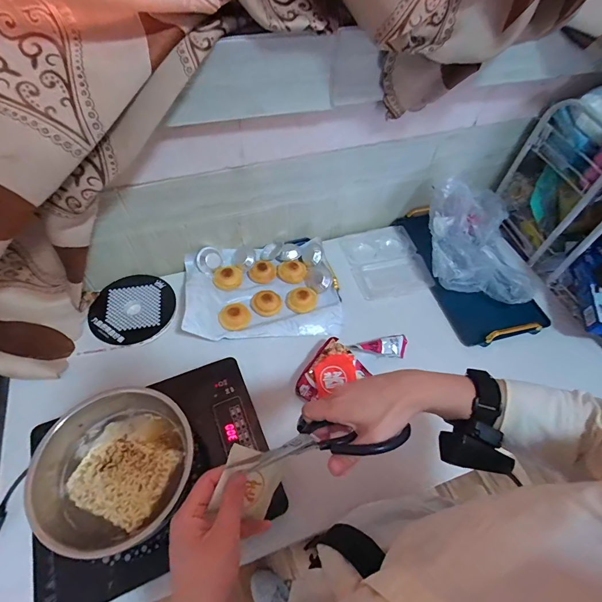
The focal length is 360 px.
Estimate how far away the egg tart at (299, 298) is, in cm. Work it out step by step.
Edge pixels: (285, 300), (317, 300)
Physical size ≈ 7.2 cm
Size in the image = 317 − 285 = 32 px
Distance from the camera = focal length × physical size ÷ size in the image = 360 × 7.2 ÷ 32 = 81.0 cm
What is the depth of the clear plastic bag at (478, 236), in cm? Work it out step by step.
Edge pixels: (455, 178), (503, 303)
Physical size ≈ 31.8 cm
Size in the image = √((503 − 455)² + (303 − 178)²) = 134 px
Distance from the camera = focal length × physical size ÷ size in the image = 360 × 31.8 ÷ 134 = 85.4 cm
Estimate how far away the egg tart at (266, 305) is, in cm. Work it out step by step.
Edge pixels: (250, 303), (283, 303)
Physical size ≈ 7.3 cm
Size in the image = 283 − 250 = 33 px
Distance from the camera = focal length × physical size ÷ size in the image = 360 × 7.3 ÷ 33 = 79.6 cm
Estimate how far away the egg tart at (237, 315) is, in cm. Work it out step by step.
Edge pixels: (218, 316), (252, 316)
Physical size ≈ 7.3 cm
Size in the image = 252 − 218 = 34 px
Distance from the camera = focal length × physical size ÷ size in the image = 360 × 7.3 ÷ 34 = 77.3 cm
